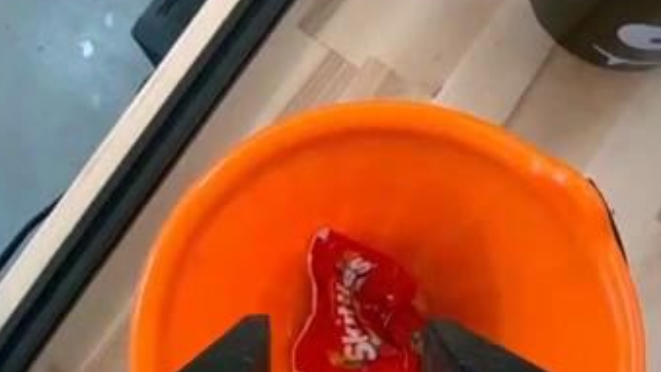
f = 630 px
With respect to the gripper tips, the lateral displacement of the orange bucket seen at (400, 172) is 1.2 inches to the right.
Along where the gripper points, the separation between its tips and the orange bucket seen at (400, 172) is 5.6 inches.
